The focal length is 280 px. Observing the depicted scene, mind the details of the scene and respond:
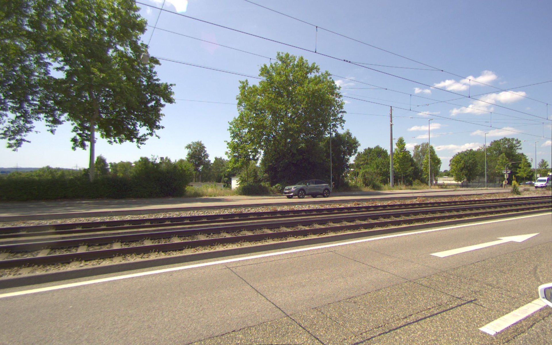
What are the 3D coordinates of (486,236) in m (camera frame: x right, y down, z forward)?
(5.18, 1.48, 7.06)

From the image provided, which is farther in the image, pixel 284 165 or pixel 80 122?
pixel 284 165

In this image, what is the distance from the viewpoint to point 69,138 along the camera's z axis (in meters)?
24.3

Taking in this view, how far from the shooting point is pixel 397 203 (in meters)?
17.0

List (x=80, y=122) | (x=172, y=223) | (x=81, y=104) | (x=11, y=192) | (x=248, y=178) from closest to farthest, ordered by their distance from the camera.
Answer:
(x=172, y=223), (x=11, y=192), (x=81, y=104), (x=80, y=122), (x=248, y=178)

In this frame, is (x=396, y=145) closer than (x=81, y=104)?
No

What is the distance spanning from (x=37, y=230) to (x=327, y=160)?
34621 mm

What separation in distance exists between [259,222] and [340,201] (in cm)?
857

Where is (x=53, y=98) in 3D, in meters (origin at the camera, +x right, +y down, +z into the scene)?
(-16.93, -5.50, 21.33)

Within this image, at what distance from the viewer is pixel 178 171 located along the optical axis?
81.7ft

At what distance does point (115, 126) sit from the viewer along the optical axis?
24050 mm

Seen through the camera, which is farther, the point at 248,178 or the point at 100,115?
the point at 248,178

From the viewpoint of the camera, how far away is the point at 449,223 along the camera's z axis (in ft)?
28.9

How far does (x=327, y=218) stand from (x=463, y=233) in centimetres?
423

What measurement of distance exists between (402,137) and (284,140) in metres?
24.4

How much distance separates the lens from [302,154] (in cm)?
3126

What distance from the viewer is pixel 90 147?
21.9 meters

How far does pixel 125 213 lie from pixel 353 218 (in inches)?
342

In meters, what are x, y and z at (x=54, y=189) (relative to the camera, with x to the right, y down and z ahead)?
(-15.55, 1.02, 19.69)

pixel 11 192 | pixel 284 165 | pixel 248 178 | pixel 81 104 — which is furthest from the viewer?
pixel 248 178

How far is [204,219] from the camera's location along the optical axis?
9.55 metres

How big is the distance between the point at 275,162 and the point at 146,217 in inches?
851

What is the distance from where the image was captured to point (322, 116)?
30324mm
